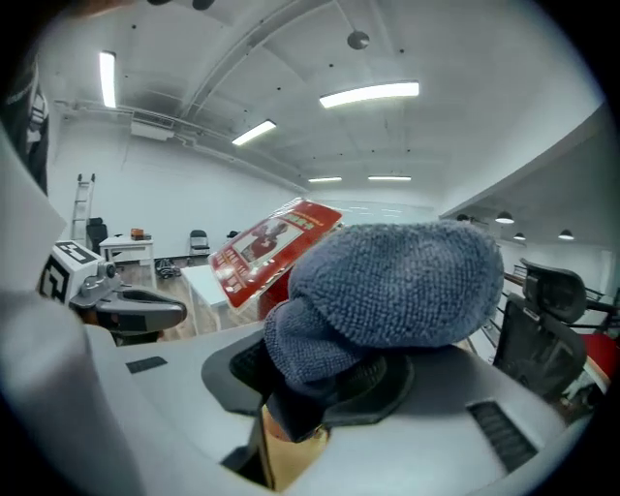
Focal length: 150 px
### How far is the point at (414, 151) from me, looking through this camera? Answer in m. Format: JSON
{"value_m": 3.20}

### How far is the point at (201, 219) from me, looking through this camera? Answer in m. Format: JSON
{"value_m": 3.44}

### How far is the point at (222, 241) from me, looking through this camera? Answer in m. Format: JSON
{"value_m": 4.02}

